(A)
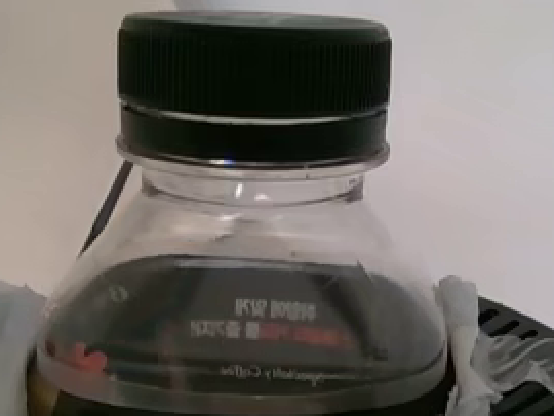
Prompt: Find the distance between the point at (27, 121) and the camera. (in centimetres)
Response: 52.1cm.

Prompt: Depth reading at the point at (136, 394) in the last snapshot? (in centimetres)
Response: 9.1cm.

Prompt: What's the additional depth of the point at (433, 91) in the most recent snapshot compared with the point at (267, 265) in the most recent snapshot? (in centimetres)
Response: 58.3cm.

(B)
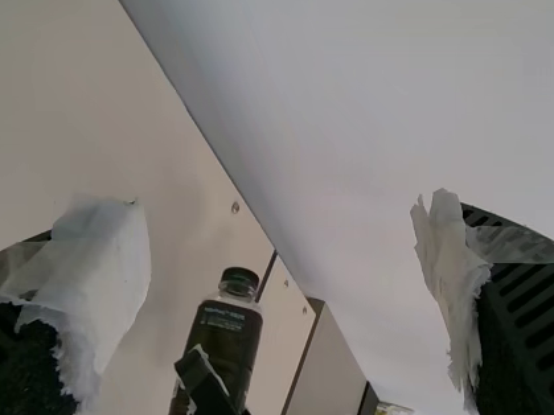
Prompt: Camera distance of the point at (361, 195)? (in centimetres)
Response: 63.4cm.

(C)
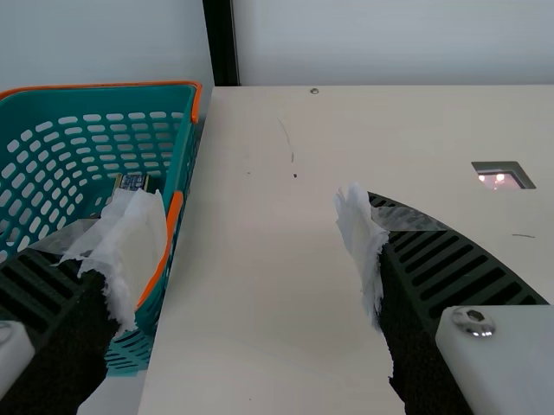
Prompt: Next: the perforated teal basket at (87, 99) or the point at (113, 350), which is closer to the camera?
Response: The point at (113, 350).

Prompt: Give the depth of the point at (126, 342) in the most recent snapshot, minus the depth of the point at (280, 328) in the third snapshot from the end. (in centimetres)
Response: 19.1cm.

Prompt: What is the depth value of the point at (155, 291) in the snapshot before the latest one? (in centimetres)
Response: 51.3cm.

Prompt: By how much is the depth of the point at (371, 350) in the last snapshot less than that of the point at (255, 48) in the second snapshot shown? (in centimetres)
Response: 18.4cm.

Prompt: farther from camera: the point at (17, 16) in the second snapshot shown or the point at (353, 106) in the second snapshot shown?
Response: The point at (353, 106) in the second snapshot shown.

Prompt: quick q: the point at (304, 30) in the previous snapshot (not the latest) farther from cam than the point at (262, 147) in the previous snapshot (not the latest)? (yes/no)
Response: No.

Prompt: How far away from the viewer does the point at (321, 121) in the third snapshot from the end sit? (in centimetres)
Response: 9.9cm.

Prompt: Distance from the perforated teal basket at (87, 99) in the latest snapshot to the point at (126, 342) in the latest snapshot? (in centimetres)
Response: 37.6cm.

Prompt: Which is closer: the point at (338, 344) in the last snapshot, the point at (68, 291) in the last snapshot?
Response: The point at (68, 291) in the last snapshot.

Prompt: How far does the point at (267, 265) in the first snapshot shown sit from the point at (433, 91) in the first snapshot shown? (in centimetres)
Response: 60.6cm.

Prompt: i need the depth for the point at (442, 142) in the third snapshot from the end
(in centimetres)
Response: 73.2cm.

